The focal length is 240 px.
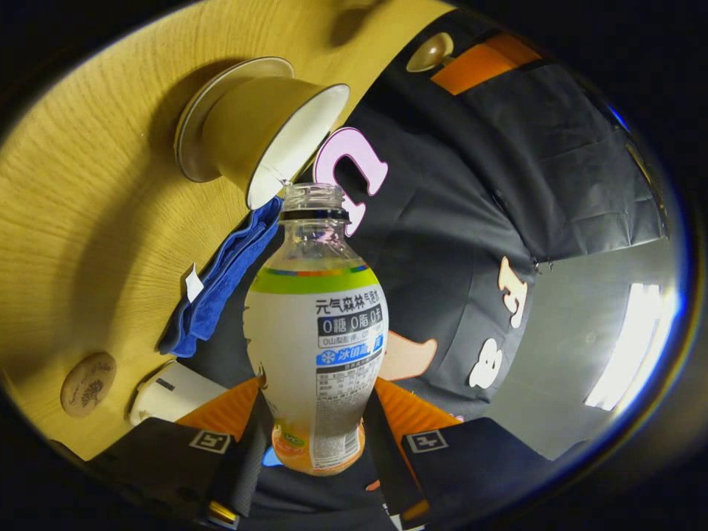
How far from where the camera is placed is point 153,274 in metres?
0.151

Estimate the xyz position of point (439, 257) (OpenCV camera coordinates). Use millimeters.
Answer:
(328, -38, 870)

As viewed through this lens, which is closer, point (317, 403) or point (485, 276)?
point (317, 403)

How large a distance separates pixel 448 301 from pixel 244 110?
2.878 feet

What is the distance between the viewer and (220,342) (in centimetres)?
52.7

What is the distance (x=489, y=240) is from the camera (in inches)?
38.18

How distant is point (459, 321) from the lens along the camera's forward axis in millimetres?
820

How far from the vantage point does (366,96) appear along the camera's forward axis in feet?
2.132

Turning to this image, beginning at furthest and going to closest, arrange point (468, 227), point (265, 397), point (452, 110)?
point (468, 227) → point (452, 110) → point (265, 397)

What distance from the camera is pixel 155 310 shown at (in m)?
0.191

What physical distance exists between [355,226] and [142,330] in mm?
684

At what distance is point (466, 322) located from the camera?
0.838 metres

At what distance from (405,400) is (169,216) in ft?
0.660

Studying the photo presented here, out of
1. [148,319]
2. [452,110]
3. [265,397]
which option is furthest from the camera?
[452,110]

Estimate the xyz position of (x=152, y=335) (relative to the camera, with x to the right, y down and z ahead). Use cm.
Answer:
(-25.4, 10.2, 20.8)

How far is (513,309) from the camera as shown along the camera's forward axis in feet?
3.337

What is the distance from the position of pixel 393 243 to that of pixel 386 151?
1.231ft

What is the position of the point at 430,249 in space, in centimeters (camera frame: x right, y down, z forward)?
(28.9, -6.8, 86.3)

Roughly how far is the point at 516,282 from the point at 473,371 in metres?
0.584

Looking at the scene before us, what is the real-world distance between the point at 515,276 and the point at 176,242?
1.354 metres

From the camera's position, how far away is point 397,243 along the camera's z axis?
817mm

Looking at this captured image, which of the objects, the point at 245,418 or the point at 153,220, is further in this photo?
the point at 153,220

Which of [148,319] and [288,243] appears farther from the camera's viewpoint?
[148,319]
